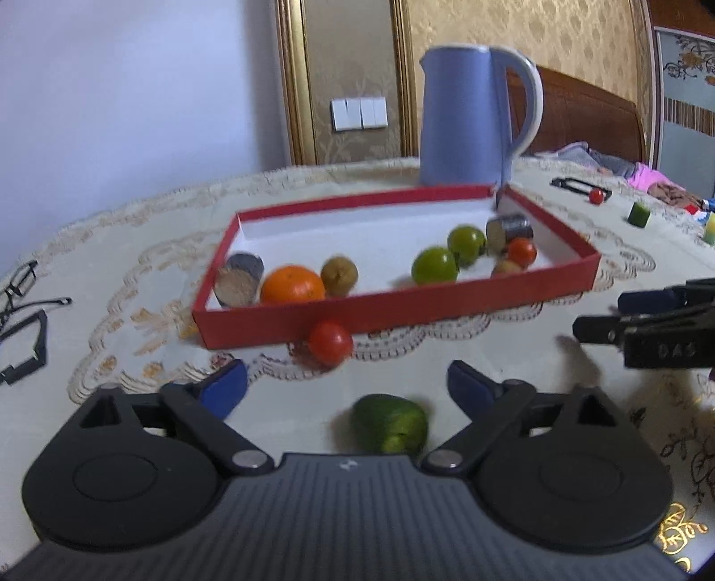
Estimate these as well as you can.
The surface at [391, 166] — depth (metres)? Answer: Its depth is about 0.64 m.
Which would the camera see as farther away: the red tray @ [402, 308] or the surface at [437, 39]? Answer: The surface at [437, 39] is further away.
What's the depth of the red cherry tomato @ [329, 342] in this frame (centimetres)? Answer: 19 cm, roughly.
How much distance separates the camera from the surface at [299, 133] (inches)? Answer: 33 in from the camera.
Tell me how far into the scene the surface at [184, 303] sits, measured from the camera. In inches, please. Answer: Roughly 10 in from the viewpoint.
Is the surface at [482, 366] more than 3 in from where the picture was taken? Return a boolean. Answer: true
